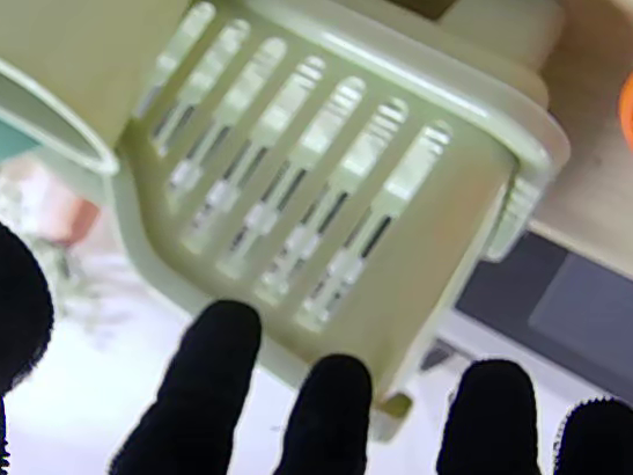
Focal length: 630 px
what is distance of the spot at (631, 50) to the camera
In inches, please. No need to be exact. About 11 inches.
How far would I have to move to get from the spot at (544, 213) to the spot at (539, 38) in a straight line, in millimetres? About 282 millimetres.
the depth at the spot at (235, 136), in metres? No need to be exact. About 0.28 metres.
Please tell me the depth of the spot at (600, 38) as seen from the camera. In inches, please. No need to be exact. About 12 inches.
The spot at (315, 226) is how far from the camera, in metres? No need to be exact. About 0.27 metres.
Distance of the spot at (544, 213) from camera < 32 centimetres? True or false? False.
